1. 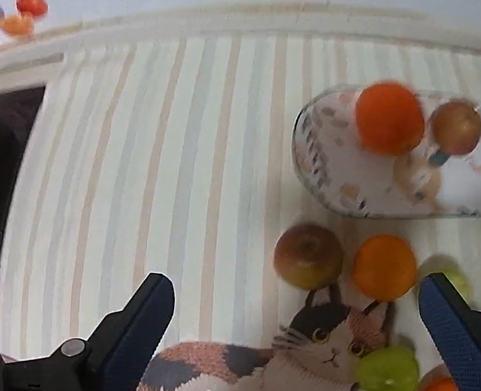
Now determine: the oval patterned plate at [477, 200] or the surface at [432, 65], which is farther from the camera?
surface at [432, 65]
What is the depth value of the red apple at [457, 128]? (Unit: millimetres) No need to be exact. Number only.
301
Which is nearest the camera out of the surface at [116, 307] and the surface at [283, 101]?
surface at [116, 307]
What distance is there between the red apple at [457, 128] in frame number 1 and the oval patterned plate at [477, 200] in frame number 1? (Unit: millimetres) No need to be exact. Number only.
90
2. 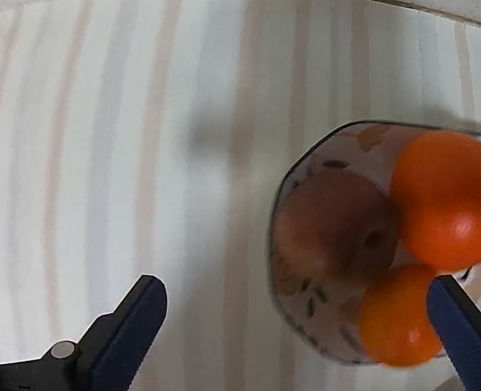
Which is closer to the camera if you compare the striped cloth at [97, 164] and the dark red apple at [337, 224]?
dark red apple
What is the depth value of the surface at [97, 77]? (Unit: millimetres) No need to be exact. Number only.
232
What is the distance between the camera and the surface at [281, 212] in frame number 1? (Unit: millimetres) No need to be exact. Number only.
359
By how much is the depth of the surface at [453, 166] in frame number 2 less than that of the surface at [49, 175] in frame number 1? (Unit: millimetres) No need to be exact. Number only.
264
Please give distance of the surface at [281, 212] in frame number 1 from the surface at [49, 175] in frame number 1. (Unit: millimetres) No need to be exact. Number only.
313
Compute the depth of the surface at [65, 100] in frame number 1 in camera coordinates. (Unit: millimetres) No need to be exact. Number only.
453
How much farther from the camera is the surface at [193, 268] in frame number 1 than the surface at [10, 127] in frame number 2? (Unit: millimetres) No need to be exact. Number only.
117
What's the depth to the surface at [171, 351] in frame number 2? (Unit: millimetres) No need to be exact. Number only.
223
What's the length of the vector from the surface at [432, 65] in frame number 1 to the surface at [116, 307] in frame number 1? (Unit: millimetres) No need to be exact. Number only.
510
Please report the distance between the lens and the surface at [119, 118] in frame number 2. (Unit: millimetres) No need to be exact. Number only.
230
